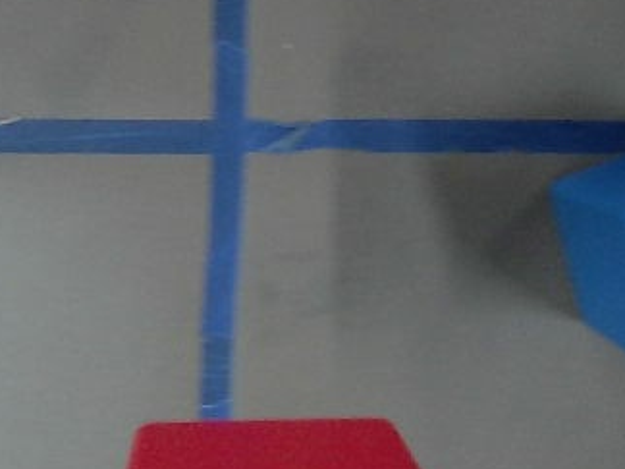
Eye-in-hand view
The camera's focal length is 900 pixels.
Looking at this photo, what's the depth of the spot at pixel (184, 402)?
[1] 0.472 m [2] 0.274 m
2

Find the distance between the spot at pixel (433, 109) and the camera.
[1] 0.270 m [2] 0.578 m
1

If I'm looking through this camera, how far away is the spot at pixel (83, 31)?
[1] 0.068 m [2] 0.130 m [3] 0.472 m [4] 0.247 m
4

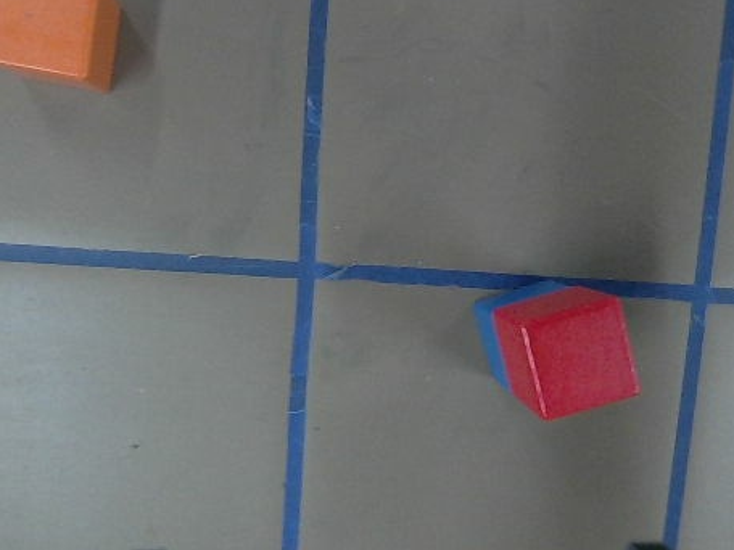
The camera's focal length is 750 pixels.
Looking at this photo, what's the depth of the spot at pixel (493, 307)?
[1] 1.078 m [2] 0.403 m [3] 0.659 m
2

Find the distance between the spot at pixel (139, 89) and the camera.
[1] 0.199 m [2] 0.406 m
2

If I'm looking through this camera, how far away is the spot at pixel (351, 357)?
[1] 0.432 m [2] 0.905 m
1

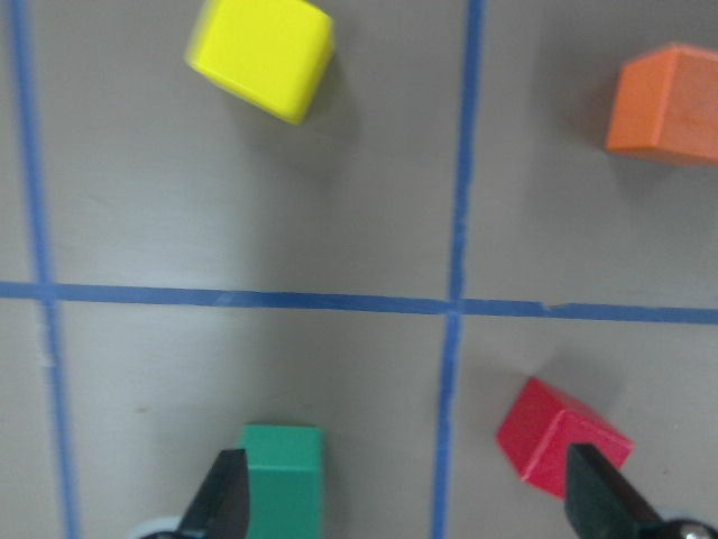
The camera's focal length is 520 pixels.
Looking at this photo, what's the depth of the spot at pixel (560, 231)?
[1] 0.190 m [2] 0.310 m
2

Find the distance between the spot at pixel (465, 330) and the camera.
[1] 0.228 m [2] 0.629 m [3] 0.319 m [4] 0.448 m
3

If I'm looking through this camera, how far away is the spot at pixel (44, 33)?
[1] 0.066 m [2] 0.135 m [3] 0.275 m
3

